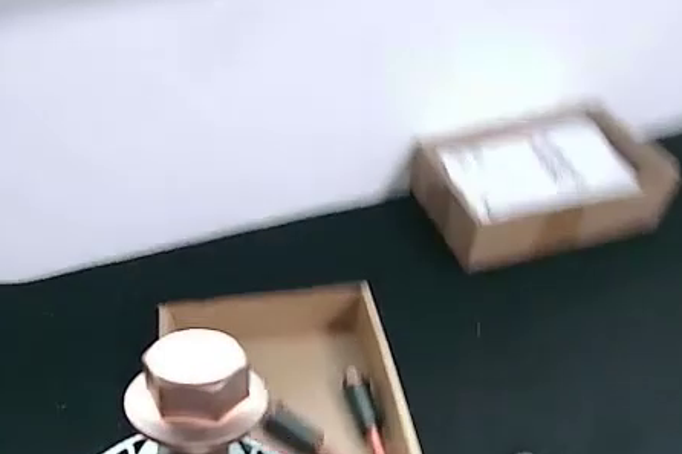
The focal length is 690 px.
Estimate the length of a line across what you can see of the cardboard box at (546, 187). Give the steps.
True size ≈ 13.2 cm
Opposite edges: (530, 118), (562, 250)
Size in the image = sqrt((562 - 530)^2 + (250 - 118)^2) = 136 px
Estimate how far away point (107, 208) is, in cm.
54.9
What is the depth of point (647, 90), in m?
0.675
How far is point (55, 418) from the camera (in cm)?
48.7
